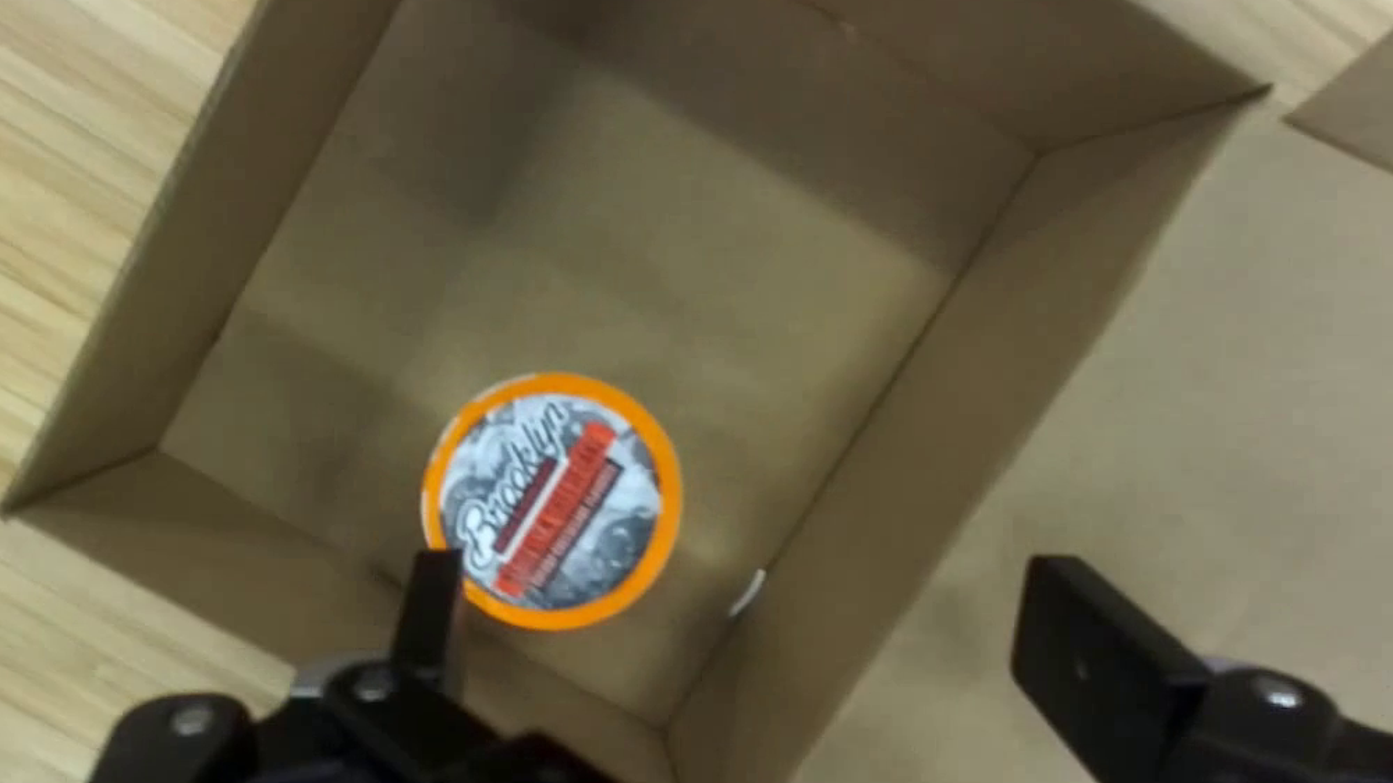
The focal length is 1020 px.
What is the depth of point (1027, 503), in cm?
17.3
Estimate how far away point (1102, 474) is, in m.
0.171
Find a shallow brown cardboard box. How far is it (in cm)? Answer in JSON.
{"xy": [783, 188], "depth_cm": 23.5}
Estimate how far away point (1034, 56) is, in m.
0.200
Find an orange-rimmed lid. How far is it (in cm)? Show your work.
Location: (553, 470)
Endpoints: (480, 396), (630, 603)
Size in the image = √((630 - 480)² + (603 - 396)²) = 256 px
Physical size ≈ 5.0 cm
Depth = focal length · physical size / size in the image = 1020 · 5.0 / 256 = 19.9 cm
